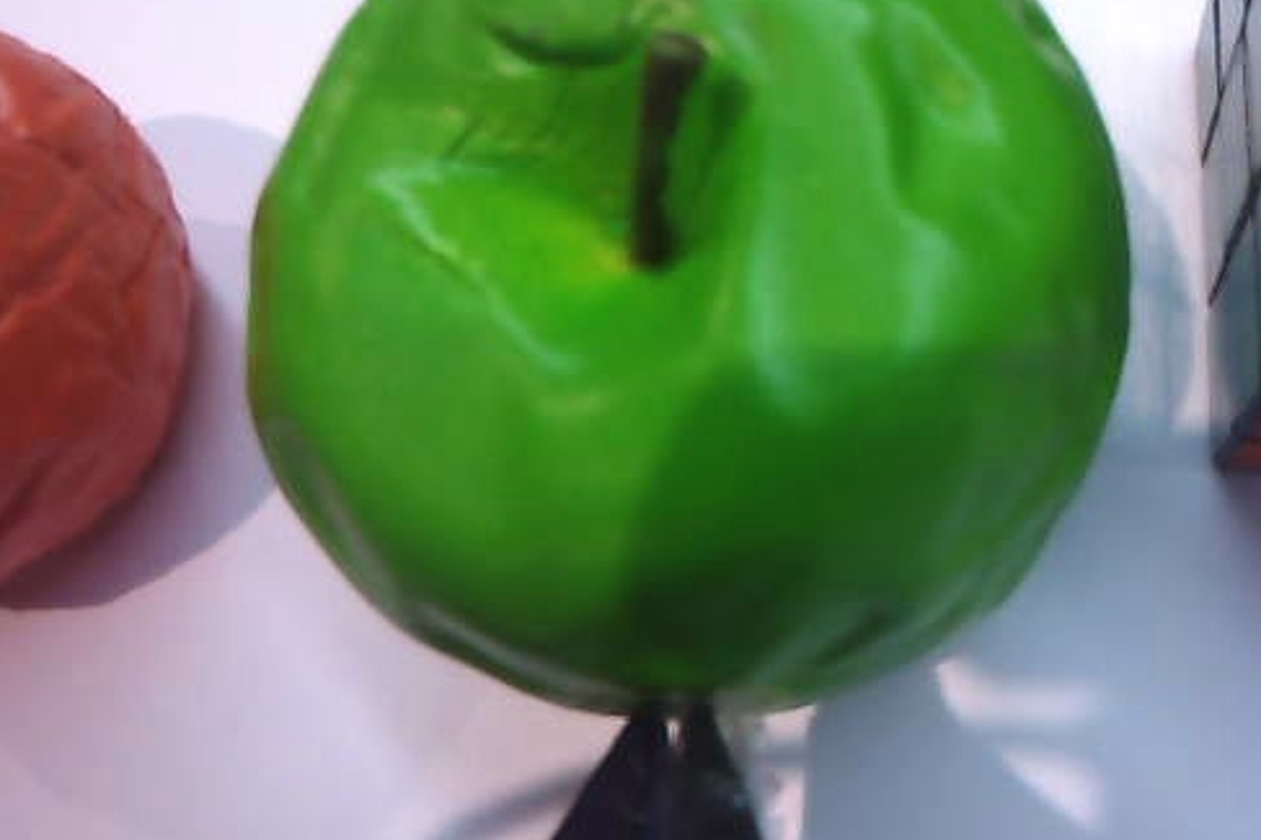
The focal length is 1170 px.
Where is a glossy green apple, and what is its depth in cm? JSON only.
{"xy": [742, 458], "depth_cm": 8.0}
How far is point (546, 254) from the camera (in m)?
0.089
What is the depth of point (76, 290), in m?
0.132
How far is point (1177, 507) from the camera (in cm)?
13.8
